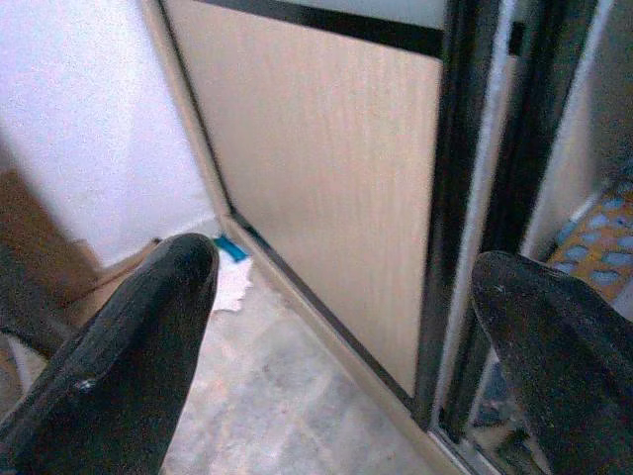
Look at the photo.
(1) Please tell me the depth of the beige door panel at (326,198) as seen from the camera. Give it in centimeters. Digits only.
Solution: 57.3
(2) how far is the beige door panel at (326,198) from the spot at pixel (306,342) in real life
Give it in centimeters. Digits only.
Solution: 44.5
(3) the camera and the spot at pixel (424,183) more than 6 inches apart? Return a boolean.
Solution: True
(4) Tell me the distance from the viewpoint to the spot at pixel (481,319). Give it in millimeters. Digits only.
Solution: 100
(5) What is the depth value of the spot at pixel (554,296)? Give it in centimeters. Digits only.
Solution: 7.3
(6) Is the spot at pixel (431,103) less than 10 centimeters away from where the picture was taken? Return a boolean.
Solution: False
